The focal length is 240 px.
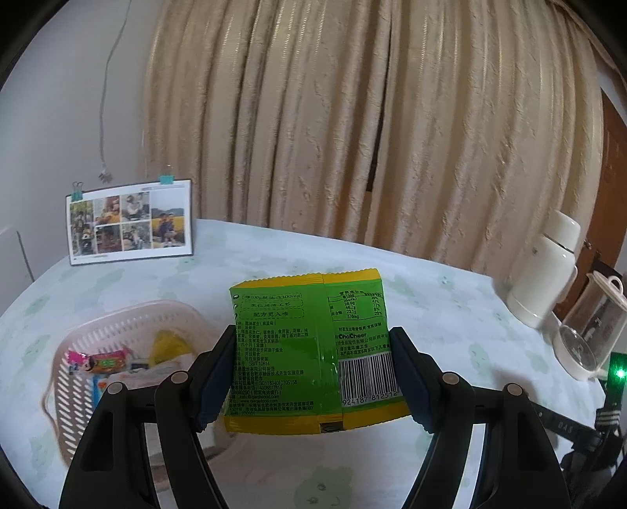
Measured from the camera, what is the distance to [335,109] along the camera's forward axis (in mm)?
711

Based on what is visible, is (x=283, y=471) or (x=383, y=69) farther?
(x=383, y=69)

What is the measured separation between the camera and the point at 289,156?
0.782 metres

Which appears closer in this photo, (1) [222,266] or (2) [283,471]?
(2) [283,471]

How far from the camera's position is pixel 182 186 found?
1.225 ft

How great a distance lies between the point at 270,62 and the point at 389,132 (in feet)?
1.628

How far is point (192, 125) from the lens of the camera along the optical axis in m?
0.733

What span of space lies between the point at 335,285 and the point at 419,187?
90.3cm

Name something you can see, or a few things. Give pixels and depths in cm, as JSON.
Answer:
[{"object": "pink slotted basket", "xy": [117, 325], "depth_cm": 16.9}, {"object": "clipped photo sheet", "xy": [129, 223], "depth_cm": 34.6}, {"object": "bench", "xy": [431, 297], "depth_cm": 40.1}]

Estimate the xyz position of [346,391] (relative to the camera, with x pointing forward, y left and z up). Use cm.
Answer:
(9.0, -1.3, -5.2)

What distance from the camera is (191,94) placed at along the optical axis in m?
0.678

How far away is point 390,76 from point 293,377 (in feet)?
3.039

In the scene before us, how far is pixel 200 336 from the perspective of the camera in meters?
0.188

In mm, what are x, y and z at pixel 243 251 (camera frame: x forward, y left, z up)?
(449, 135, 27)

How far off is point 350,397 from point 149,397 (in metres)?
0.079

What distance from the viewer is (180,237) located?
0.395 m

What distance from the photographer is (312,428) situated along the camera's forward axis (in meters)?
0.083

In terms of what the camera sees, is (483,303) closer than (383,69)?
Yes
